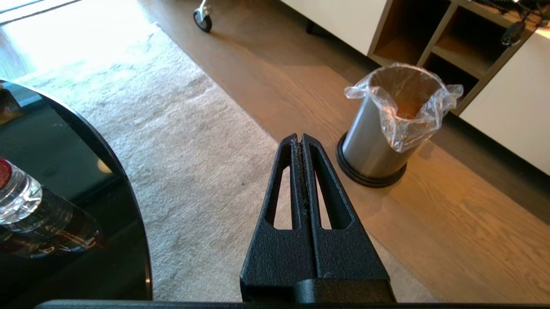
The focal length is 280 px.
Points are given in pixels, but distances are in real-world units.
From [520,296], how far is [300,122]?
794 millimetres

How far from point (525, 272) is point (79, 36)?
1864 mm

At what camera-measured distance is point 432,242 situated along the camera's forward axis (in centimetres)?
80.0

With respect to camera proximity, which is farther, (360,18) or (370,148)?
(360,18)

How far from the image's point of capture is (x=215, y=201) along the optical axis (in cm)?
84.8

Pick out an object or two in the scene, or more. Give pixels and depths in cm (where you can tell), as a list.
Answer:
- black glass table (64, 193)
- trash bin (386, 133): 61.0 cm
- bottle (16, 197): 33.0 cm

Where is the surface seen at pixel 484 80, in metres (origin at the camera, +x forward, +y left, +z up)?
(0.781, -0.588, 0.221)

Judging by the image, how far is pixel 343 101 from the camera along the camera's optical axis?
108.3cm

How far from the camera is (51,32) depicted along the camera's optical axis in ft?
4.193

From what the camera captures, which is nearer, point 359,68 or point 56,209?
point 56,209

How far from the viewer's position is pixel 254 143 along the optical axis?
96.6 centimetres

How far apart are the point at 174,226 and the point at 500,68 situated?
98.5cm

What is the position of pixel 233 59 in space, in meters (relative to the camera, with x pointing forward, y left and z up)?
(1.201, 0.174, 0.431)

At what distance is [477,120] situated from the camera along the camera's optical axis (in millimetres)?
865

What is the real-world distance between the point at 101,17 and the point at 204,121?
2.834 ft

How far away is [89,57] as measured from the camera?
119.2 cm

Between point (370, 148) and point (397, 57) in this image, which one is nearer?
point (370, 148)

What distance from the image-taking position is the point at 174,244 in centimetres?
77.8
